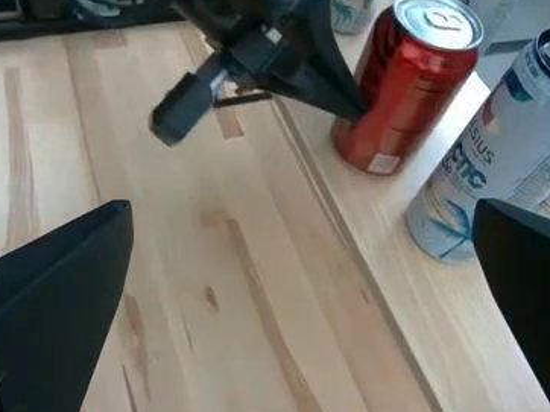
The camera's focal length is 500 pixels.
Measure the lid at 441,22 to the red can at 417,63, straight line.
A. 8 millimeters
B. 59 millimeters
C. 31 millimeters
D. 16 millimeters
C
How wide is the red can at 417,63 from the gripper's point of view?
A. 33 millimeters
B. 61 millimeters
B
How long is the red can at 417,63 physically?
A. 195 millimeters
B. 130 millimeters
B
